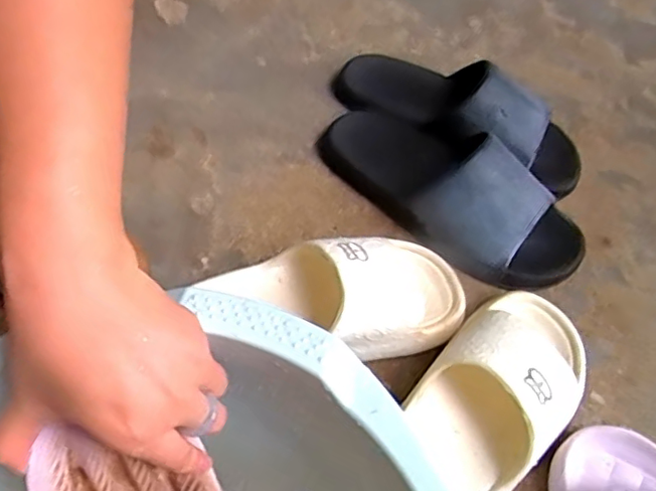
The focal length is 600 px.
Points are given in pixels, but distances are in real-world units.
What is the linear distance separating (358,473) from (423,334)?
139mm

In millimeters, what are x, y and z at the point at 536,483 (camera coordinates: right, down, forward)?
(156, 178, 453)

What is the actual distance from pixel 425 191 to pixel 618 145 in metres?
0.251

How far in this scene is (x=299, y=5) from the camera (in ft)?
2.402

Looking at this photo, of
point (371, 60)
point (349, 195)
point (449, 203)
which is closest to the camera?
point (449, 203)

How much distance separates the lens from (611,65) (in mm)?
713

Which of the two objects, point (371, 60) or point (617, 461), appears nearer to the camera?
point (617, 461)

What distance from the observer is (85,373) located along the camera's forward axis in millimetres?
275

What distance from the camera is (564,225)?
564 millimetres

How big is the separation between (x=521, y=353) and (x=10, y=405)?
0.329 m

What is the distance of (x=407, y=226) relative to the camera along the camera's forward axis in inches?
22.21

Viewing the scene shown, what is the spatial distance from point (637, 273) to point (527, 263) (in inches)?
4.29

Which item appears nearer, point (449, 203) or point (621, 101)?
point (449, 203)

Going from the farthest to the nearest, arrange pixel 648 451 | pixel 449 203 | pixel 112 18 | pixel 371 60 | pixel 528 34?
pixel 528 34
pixel 371 60
pixel 449 203
pixel 648 451
pixel 112 18

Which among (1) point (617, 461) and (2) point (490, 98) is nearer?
(1) point (617, 461)

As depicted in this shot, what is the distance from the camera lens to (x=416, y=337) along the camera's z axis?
48.2 cm

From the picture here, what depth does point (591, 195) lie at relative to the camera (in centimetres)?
60.3

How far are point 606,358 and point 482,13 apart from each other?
18.34 inches

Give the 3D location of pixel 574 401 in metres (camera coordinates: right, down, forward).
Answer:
(0.182, 0.116, 0.447)

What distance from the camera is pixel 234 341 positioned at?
0.333m

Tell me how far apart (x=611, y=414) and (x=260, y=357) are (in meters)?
0.315

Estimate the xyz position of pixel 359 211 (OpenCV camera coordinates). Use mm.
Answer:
(31, -33, 582)

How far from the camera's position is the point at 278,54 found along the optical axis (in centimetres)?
68.1
